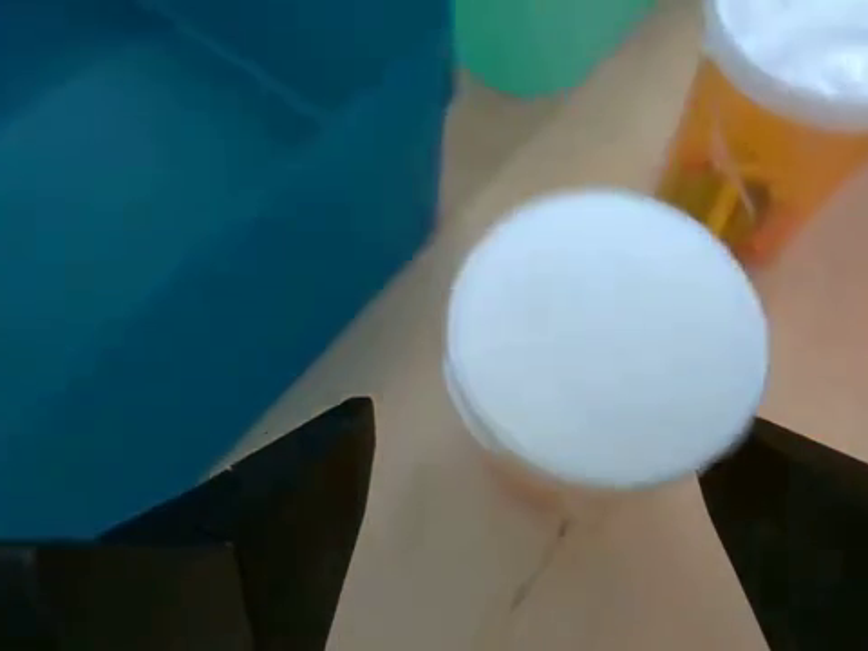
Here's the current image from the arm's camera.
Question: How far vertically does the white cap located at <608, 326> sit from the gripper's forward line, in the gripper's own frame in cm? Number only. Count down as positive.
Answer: -2.6

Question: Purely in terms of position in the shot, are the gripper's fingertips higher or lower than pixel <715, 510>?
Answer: higher

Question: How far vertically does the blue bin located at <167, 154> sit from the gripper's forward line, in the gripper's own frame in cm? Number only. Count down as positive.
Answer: -4.5

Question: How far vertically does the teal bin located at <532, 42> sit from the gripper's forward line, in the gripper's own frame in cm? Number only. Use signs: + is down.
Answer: -7.6

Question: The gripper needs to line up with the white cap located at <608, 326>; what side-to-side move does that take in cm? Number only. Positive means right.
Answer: +1.0

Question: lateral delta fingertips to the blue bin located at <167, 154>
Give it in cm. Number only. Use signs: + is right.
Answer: -10.9

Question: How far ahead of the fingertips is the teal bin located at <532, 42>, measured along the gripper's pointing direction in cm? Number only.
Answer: 8.8

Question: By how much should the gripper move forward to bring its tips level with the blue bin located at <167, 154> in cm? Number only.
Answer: 9.8

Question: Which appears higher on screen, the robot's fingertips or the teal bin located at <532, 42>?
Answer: the teal bin located at <532, 42>

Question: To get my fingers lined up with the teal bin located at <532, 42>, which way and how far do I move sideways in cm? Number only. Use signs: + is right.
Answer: +0.6

